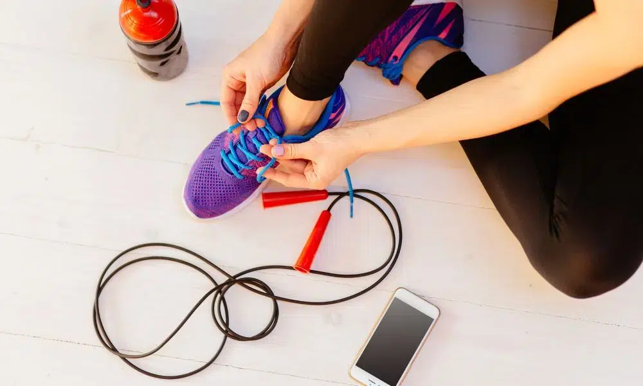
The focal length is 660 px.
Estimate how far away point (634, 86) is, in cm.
79.2
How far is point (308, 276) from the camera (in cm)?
91.7
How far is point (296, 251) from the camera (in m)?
0.922
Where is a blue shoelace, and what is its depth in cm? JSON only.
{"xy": [258, 156], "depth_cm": 85.5}
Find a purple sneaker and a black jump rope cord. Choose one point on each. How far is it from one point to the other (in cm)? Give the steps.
Purple sneaker: at (244, 157), depth: about 87.0 cm
Black jump rope cord: at (244, 282), depth: about 89.7 cm
Offset in the image plane: about 16.7 cm
Depth offset = 89.7 - 87.0 = 2.7 cm
Straight-line distance = sqrt(offset in the image plane^2 + depth offset^2) = sqrt(16.7^2 + 2.7^2) = 16.9 cm
